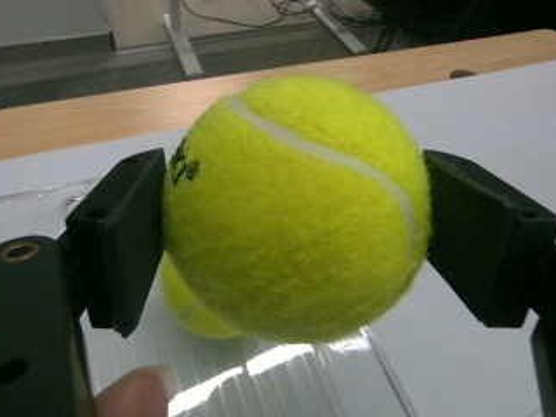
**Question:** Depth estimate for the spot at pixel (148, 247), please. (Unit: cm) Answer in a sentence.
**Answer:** The spot at pixel (148, 247) sits 9.2 cm from the camera.

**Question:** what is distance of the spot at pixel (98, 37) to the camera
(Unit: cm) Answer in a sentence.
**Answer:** Relative to the camera, the spot at pixel (98, 37) sits at a depth of 154.6 cm.

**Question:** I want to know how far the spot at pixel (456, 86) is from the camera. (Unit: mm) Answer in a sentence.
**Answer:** The spot at pixel (456, 86) lies at roughly 437 mm from the camera.

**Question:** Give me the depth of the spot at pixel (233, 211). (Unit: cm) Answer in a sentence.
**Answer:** The spot at pixel (233, 211) sits 8.3 cm from the camera.

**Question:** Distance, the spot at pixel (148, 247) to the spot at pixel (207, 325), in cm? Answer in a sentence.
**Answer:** Taking depth into account, the spot at pixel (148, 247) and the spot at pixel (207, 325) are 11.7 cm apart.

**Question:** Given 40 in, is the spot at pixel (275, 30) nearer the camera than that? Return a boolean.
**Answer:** false

